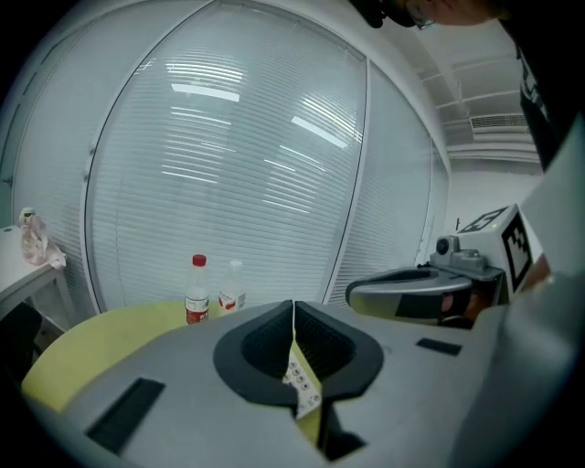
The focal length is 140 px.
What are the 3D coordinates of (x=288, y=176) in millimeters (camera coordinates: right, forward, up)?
(-16, 504, 216)

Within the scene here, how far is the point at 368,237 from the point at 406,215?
0.473 metres

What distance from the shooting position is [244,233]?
1.601ft

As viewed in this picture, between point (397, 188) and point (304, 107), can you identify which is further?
point (397, 188)

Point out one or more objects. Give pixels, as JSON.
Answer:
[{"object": "keypad", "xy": [303, 378]}]

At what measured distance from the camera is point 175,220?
0.382 metres

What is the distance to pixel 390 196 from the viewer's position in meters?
0.737

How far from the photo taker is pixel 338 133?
0.540m

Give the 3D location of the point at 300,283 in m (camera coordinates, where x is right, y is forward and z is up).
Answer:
(0.037, 0.625, -0.238)

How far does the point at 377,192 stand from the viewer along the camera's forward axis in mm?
683

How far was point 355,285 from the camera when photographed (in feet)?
0.388

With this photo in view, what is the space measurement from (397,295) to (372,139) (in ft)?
2.788

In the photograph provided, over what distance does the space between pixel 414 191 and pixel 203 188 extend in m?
1.376

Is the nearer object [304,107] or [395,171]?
[304,107]

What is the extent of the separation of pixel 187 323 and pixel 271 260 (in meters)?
0.361

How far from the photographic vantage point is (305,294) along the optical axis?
25.57 inches

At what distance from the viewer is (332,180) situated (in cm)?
57.7

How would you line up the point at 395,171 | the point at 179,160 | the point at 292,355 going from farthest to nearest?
the point at 395,171 → the point at 179,160 → the point at 292,355
